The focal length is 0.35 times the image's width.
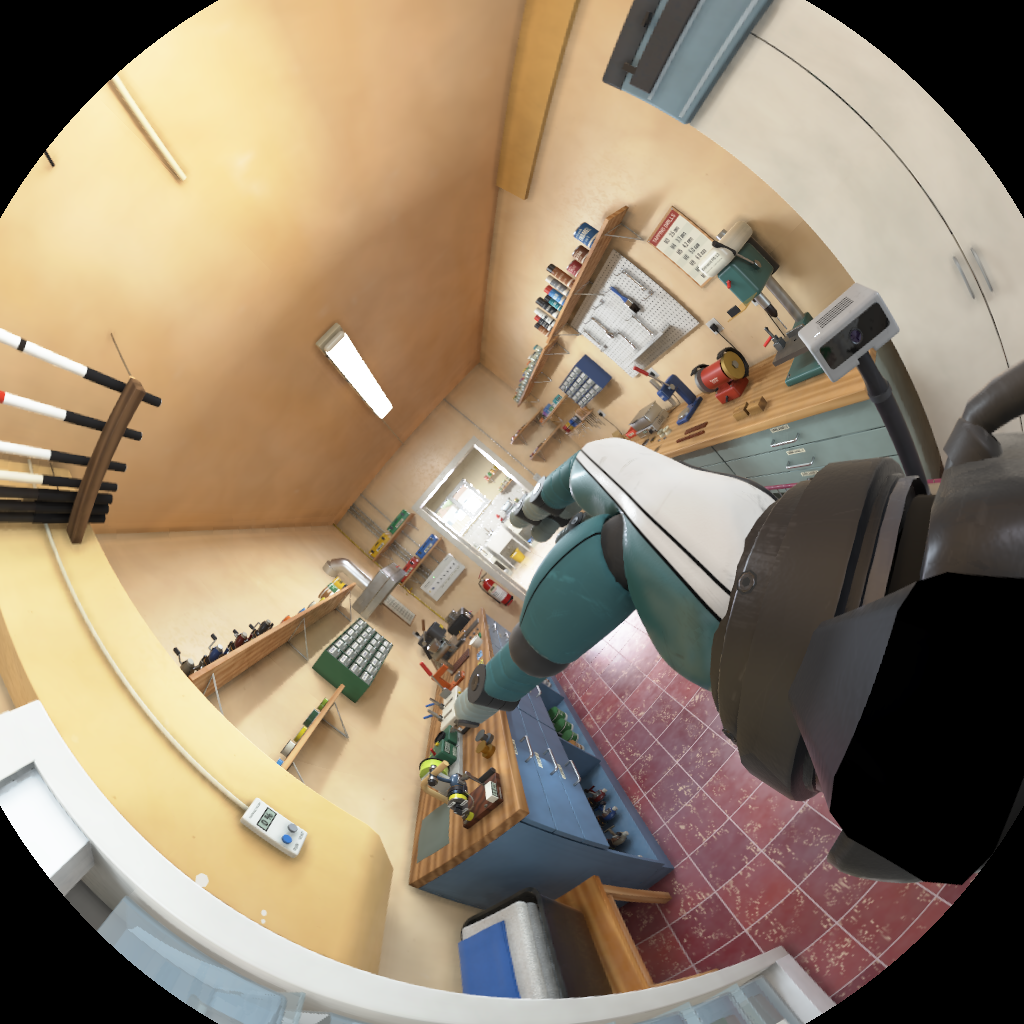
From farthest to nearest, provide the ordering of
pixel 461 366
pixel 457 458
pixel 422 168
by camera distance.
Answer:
pixel 457 458, pixel 461 366, pixel 422 168

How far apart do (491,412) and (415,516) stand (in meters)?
1.57

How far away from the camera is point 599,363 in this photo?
2.62 metres

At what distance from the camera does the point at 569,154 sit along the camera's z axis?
1.08m

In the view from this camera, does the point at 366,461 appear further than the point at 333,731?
Yes

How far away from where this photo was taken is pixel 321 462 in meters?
2.56

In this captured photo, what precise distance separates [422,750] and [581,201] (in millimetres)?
3027

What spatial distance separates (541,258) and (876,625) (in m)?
2.59

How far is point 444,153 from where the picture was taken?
3.332ft

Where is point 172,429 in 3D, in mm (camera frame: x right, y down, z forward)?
(-1411, -343, 971)

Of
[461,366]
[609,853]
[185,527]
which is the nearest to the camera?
[609,853]

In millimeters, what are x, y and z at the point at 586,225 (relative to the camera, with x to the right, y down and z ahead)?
(376, -1445, 1360)

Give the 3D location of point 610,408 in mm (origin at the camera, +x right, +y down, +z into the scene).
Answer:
(909, -955, 3106)

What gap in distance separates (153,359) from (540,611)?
147.7 cm

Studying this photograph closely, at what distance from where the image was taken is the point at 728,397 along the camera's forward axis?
1.50 metres

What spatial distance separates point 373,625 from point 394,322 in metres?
2.21

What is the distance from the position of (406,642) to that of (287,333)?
2405 millimetres

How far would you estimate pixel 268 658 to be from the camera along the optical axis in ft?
4.24

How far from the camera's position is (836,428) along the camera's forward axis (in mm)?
849

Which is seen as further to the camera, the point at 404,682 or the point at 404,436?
the point at 404,436

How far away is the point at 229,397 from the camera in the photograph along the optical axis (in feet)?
3.94

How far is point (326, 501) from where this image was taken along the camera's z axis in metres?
3.22

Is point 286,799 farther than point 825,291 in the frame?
No
